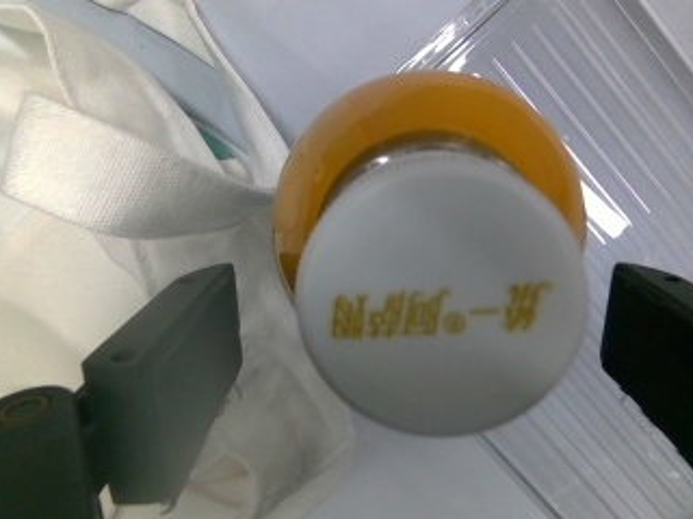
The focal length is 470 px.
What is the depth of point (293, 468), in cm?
15.2
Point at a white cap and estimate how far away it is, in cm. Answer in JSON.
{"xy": [440, 277], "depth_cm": 4.7}
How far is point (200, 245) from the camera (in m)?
0.153
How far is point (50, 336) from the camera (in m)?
0.240
